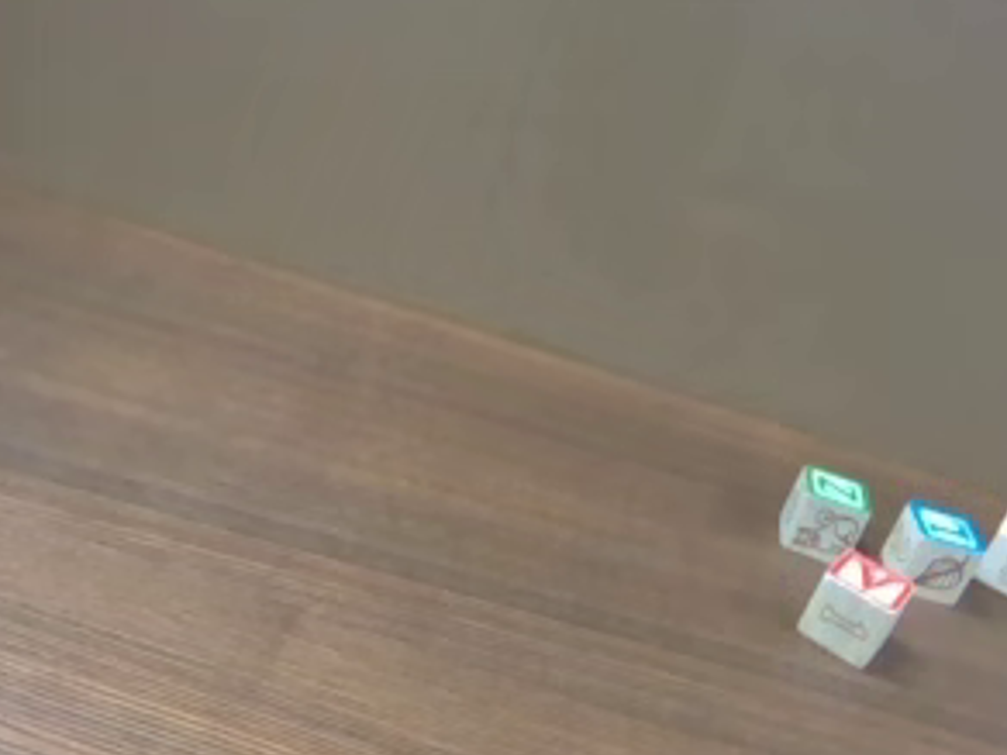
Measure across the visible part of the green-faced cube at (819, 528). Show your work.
Actual size ≈ 3.9 cm
Endpoints: (807, 557), (841, 478)
Size in the image = √((841 − 807)² + (557 − 478)²) = 86 px
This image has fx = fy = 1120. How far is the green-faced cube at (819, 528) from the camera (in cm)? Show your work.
Distance = focal length × actual size / size in the image = 1120 × 3.9 / 86 = 50.8 cm
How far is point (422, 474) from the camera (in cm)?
48.0
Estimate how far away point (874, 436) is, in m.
0.618
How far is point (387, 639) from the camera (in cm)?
38.1
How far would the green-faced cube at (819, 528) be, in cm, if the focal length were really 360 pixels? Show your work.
Distance = focal length × actual size / size in the image = 360 × 3.9 / 86 = 16.3 cm
